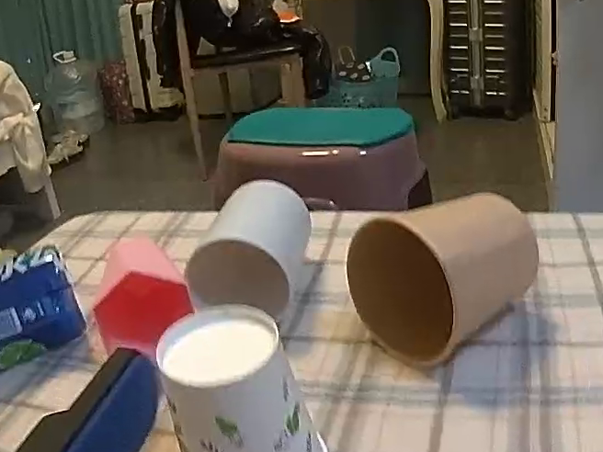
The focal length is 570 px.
If a person described the brown cup as being to the left of the blue bottle near x=0, y=314 here, did they make an error? Yes
Does dragging the brown cup leftward take it away from the middle of the image? No
Which side should I shove the blue bottle near x=0, y=314 from, right or left, so it slides out of the frame across the closer side edge? Right
